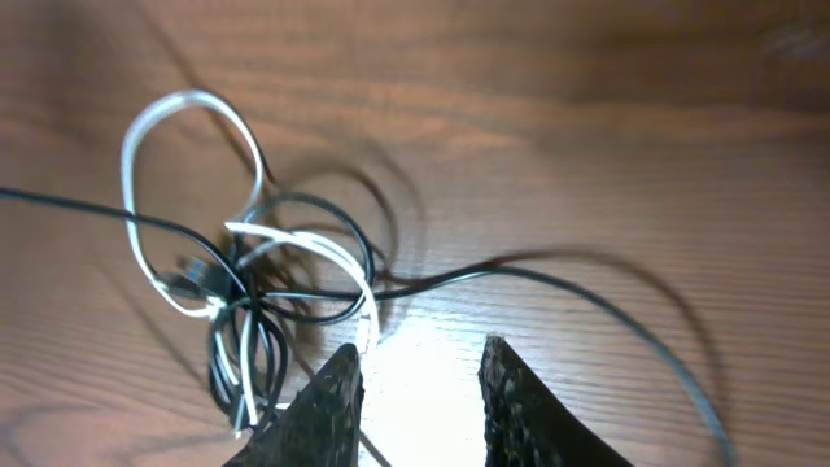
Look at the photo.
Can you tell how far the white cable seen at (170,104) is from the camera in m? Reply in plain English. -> I'd say 0.26 m.
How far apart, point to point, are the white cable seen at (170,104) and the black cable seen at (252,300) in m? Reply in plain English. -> Looks like 0.13 m.
